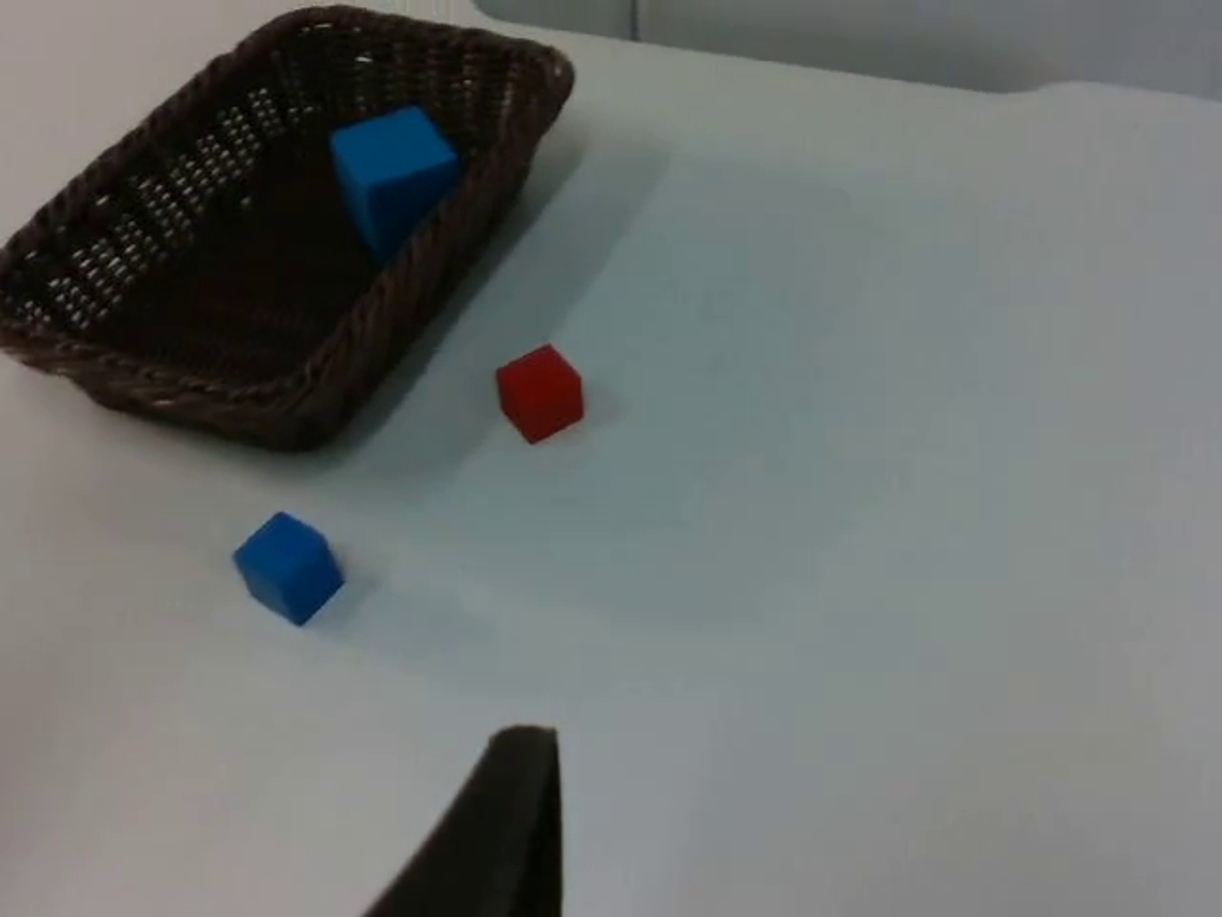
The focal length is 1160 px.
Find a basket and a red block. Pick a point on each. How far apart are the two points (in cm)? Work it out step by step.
Basket: at (193, 383), depth ≈ 48.1 cm
Red block: at (539, 392), depth ≈ 51.8 cm
Offset across the image ≈ 13.9 cm
Depth offset = 51.8 - 48.1 = 3.7 cm
Distance = √(offset across the image² + depth offset²) = √(13.9² + 3.7²) = 14.4 cm
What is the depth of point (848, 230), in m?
0.623
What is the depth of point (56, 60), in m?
0.796
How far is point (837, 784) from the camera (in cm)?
41.6
